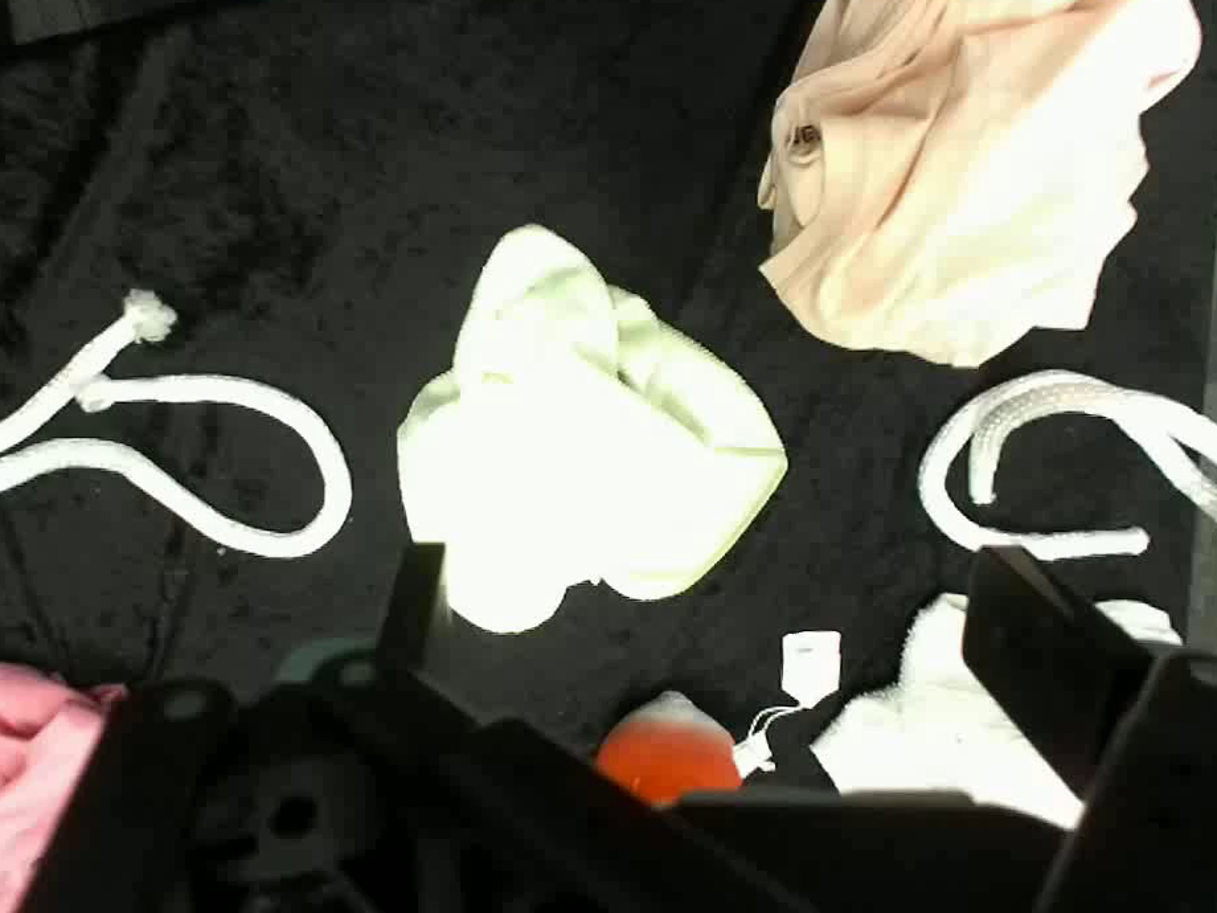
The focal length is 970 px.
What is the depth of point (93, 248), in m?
0.47
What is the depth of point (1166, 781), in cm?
9.0
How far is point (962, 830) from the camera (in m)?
0.09
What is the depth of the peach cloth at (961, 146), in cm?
41.4
